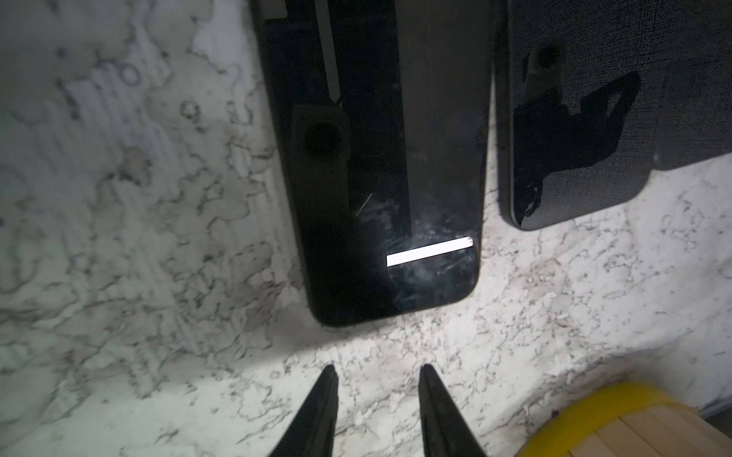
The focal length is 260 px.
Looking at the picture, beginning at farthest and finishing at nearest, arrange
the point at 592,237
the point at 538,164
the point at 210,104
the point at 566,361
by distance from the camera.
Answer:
1. the point at 566,361
2. the point at 592,237
3. the point at 538,164
4. the point at 210,104

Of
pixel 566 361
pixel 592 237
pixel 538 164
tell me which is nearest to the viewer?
pixel 538 164

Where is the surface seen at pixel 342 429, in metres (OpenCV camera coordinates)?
(-0.017, 0.091, 0.127)

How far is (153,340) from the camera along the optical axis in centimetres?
9.4

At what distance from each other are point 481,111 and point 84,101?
0.390 ft

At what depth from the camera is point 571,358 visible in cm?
15.0

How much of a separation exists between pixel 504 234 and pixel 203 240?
0.394 feet

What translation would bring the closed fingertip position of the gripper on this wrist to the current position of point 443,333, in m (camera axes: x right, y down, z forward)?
(0.033, -0.006, 0.029)

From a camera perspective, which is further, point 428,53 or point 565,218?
point 565,218

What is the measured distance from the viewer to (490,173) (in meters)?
0.104

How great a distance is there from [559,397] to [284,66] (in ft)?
0.703

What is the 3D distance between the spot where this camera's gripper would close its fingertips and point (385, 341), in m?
0.024

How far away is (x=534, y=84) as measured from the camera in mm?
89

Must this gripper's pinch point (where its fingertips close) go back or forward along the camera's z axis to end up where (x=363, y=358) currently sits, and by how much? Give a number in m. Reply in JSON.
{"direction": "forward", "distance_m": 0.023}

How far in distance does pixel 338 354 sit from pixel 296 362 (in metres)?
0.018

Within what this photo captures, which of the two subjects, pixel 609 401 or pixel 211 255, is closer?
pixel 211 255

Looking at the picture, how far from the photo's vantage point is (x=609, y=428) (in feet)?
0.485

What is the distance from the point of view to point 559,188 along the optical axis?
10.5 cm

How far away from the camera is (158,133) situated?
0.077 metres

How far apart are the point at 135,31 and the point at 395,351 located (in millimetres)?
137

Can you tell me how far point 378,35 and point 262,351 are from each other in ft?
0.377

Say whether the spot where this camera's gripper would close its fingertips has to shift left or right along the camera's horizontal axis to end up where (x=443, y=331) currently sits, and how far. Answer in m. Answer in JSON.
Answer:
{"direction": "right", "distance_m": 0.033}

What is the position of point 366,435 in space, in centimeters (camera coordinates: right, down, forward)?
(-0.5, 9.7, 13.2)

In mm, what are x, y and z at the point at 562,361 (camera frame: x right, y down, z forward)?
(108, 69, 149)

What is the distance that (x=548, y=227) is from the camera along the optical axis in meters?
0.111

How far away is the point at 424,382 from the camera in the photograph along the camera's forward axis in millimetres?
86

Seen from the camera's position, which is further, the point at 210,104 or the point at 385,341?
the point at 385,341
